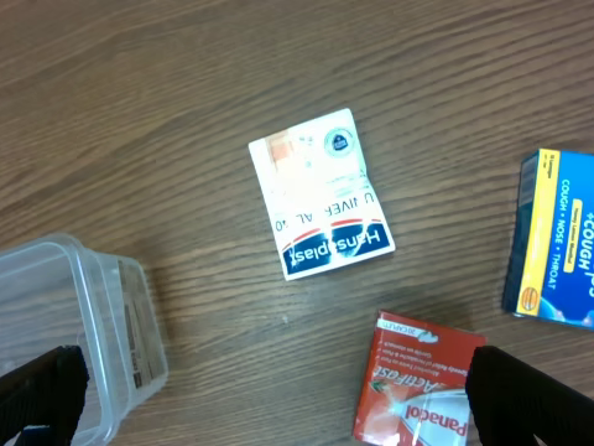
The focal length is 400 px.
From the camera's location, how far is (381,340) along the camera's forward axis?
0.901ft

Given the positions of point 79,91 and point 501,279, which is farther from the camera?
point 79,91

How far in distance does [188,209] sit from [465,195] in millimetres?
222

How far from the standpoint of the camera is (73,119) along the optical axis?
1.201ft

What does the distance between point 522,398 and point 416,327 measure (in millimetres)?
204

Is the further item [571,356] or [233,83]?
[233,83]

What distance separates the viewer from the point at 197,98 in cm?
35.1

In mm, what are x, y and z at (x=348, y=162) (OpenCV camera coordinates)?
(36, -42, 286)

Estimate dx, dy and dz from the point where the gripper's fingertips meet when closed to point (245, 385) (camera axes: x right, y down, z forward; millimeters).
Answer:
(-34, 94, 219)

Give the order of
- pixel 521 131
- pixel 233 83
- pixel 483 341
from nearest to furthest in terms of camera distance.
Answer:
pixel 483 341 < pixel 521 131 < pixel 233 83

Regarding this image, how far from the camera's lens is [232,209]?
1.095 ft

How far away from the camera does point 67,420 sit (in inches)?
3.36

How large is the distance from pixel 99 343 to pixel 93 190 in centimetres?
17.2

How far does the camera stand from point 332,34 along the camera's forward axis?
34.1cm

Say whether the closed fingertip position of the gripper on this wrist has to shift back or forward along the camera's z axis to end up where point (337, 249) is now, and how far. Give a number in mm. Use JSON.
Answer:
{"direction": "forward", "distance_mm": 187}

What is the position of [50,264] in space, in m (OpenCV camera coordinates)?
(-0.183, 0.031, 0.285)

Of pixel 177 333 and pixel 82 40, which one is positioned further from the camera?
pixel 82 40

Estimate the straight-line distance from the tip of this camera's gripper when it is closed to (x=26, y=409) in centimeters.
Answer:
5.0

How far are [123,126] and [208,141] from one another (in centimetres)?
8.6

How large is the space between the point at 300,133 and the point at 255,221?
0.082 meters

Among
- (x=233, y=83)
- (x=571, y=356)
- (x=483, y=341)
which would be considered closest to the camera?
(x=483, y=341)

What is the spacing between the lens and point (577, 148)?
0.997ft

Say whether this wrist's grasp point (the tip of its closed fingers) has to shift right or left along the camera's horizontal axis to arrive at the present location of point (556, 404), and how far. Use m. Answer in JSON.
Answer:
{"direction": "right", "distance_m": 0.049}

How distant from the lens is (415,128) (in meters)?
0.322

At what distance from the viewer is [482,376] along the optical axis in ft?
0.299

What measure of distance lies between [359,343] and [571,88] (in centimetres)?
24.8

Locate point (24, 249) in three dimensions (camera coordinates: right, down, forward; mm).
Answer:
(-173, 17, 242)
